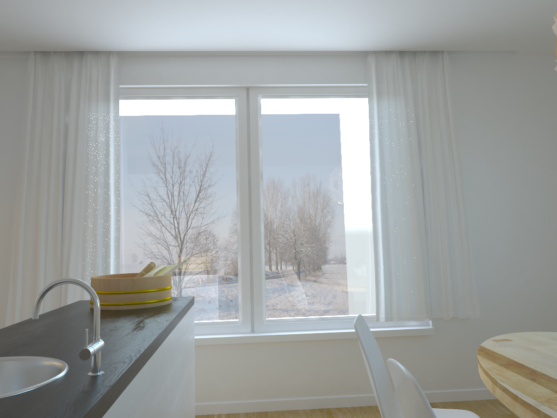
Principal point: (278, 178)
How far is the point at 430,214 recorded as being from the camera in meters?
3.71

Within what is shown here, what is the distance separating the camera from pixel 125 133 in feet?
12.5

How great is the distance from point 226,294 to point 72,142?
63.8 inches

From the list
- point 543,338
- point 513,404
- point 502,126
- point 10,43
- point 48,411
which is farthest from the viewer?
point 502,126

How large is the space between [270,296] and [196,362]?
72cm

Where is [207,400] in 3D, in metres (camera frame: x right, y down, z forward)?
(-0.52, 1.61, 3.50)

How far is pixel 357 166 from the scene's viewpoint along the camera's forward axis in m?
3.89

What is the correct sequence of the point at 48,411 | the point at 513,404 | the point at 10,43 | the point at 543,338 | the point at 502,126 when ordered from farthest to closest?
the point at 502,126 > the point at 10,43 > the point at 543,338 > the point at 513,404 > the point at 48,411

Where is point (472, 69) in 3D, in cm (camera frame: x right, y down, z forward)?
(160, -89, 396)

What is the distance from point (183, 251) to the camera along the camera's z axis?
12.2 feet

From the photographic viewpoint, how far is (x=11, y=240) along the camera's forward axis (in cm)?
354

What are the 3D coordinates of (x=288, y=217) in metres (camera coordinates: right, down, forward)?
(0.08, 0.31, 3.80)

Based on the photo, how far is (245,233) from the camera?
12.2ft

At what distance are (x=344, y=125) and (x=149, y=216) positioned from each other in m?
1.71

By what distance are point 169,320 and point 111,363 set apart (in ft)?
2.10

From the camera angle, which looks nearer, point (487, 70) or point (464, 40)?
point (464, 40)

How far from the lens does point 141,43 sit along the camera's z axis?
11.7ft

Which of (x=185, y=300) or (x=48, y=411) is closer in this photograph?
(x=48, y=411)

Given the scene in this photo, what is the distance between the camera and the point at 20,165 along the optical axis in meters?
3.56

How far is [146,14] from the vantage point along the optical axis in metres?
3.11

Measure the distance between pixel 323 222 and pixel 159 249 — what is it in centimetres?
129

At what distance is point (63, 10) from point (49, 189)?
1289mm
